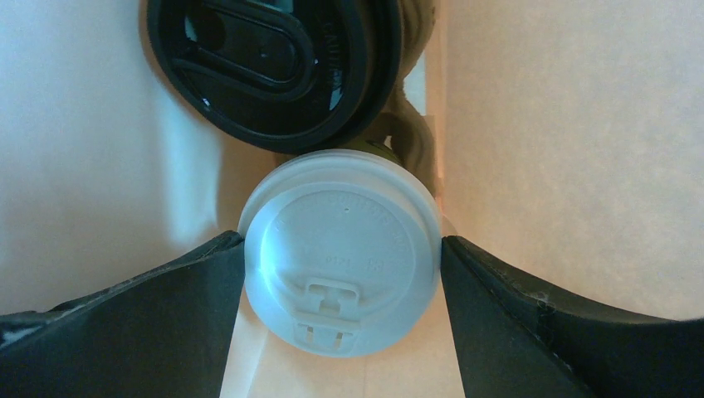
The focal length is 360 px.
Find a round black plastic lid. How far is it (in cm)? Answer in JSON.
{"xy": [282, 65], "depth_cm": 11.7}
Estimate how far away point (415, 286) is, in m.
0.127
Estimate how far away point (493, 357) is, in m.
0.096
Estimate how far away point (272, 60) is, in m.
0.116
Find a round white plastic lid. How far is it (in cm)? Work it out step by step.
Position in the image: (340, 220)
Edge pixels: (330, 150), (354, 355)
Apparent size = √((354 − 330)² + (355 − 150)²) = 206 px
Real size ≈ 7.7 cm
Distance = focal length × real size ÷ apparent size = 360 × 7.7 ÷ 206 = 13.5 cm
